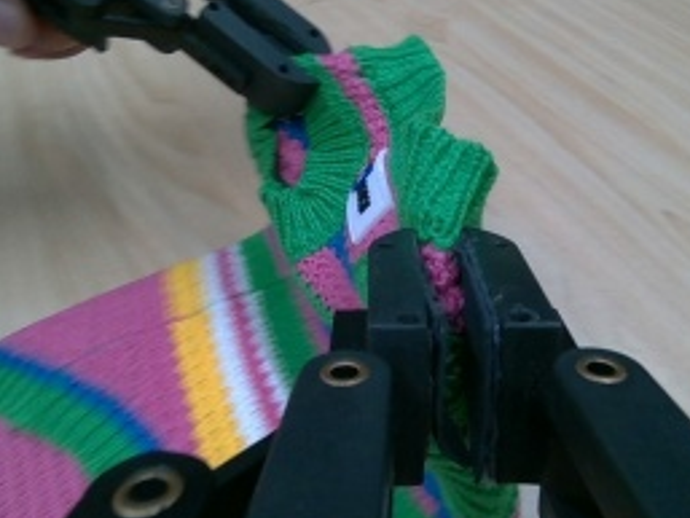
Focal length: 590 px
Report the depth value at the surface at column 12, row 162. 12.4 in
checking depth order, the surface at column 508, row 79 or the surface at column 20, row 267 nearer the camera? the surface at column 20, row 267
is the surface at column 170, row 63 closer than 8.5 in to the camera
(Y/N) N
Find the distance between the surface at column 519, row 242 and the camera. 9.7 in
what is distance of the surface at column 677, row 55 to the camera 12.6 in
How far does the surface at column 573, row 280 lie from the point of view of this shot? 9.1 in
